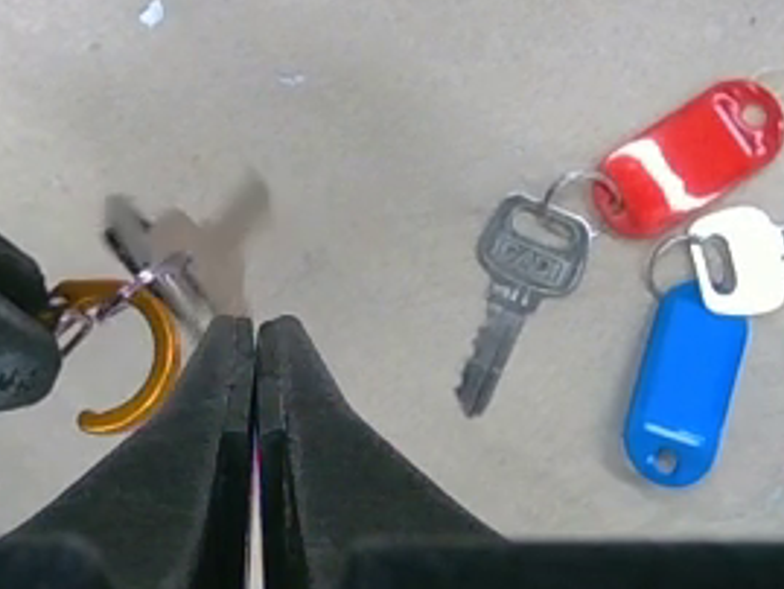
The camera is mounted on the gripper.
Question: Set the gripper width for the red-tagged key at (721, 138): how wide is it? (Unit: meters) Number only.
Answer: 0.022

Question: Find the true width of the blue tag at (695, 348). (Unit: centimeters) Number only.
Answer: 2.3

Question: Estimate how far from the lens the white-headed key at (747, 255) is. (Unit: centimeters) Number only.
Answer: 26.6

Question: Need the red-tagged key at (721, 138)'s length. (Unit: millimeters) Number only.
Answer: 49

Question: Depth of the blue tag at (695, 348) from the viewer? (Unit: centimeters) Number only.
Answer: 26.3

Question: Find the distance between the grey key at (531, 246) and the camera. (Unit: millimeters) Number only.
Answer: 269

